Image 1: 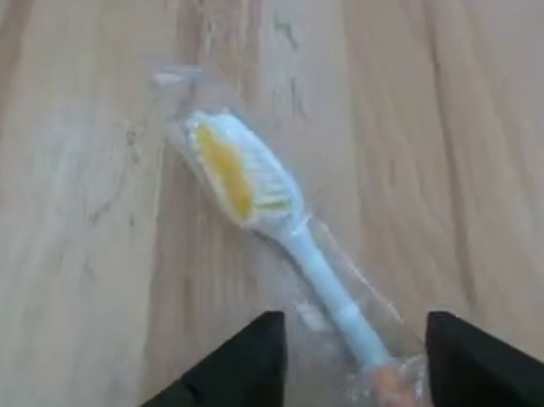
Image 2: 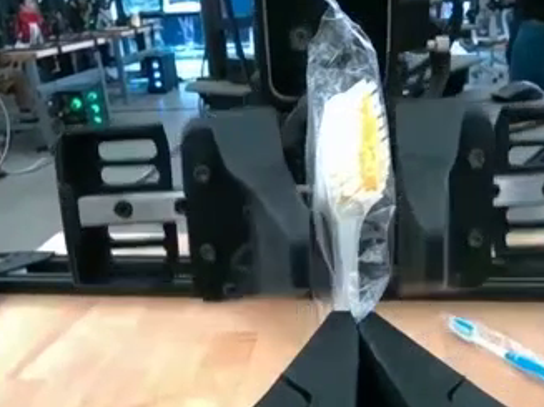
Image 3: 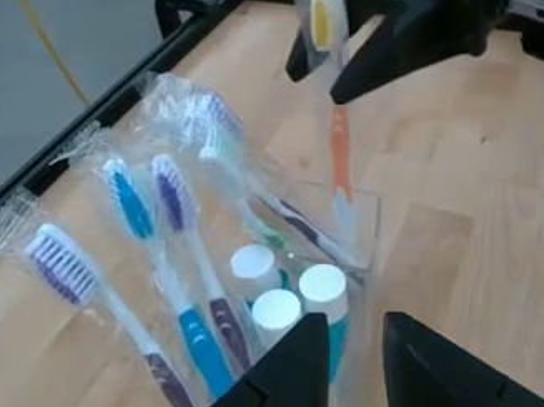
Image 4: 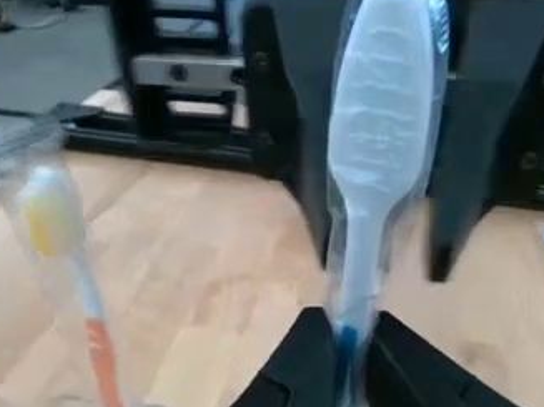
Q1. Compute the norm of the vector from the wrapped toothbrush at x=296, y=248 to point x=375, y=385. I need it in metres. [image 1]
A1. 0.031

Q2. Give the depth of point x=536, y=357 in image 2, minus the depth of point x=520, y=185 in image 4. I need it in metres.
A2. 0.317

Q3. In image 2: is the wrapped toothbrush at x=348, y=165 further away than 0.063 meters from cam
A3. Yes.

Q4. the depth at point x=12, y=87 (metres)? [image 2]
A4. 4.488

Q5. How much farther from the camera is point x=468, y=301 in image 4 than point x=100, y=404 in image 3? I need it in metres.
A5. 0.097

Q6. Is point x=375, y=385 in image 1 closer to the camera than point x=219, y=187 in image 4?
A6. Yes.

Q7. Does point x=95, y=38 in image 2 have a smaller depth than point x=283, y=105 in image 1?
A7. No.

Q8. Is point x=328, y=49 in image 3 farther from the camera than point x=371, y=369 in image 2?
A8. Yes.

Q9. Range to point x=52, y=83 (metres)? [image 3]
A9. 2.337

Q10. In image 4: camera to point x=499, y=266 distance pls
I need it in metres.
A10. 0.459

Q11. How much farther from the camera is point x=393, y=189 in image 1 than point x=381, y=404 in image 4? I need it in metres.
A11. 0.040

